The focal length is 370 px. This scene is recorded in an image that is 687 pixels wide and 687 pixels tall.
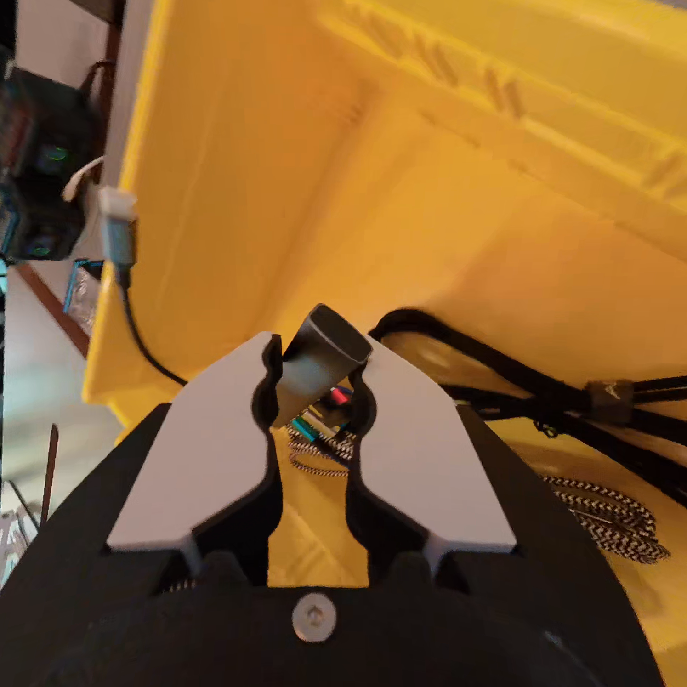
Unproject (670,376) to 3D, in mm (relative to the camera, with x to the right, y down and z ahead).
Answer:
(123, 13, 149)

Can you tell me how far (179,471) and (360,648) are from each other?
4.7 centimetres

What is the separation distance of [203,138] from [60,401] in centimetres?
45.0

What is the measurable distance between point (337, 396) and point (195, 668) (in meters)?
0.127

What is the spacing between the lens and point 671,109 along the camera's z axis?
75 millimetres

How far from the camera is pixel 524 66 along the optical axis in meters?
0.091

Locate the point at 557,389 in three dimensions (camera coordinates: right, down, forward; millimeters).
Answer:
(89, 20, 161)

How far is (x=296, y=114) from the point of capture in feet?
0.558

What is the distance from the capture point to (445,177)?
0.589 ft

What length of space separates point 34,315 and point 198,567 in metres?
0.529

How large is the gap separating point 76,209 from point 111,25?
0.493ft

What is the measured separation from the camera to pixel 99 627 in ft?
0.156

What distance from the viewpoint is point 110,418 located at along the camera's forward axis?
1.235 feet

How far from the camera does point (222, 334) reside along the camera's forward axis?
0.758ft

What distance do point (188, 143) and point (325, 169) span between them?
0.256 ft

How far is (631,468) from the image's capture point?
0.155 metres

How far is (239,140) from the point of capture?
0.159 m

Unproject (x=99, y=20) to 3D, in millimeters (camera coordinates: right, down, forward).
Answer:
(-192, -250, 293)
